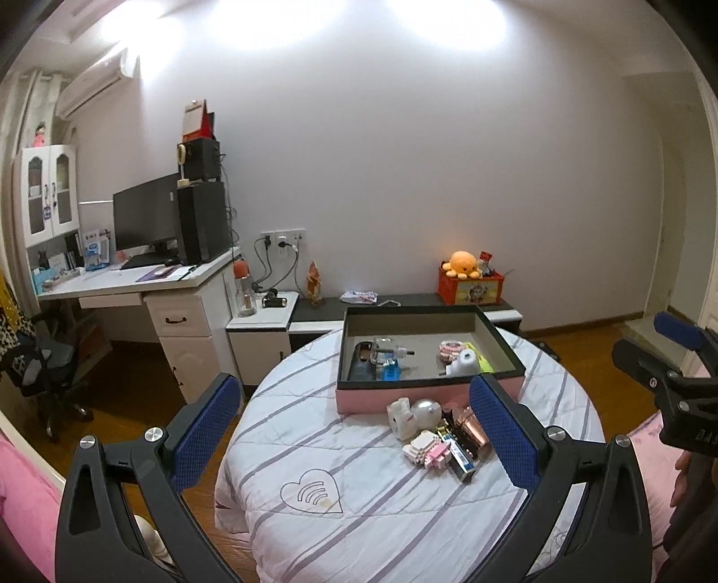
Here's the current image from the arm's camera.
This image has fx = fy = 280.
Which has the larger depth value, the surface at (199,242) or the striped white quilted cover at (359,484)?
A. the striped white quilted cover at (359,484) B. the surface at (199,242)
B.
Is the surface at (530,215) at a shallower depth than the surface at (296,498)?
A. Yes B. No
B.
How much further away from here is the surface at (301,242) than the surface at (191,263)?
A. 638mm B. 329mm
B.
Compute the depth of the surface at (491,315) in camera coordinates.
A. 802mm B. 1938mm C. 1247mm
C.
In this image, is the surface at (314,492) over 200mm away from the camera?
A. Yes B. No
A.
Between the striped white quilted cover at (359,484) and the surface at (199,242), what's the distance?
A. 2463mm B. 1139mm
B.
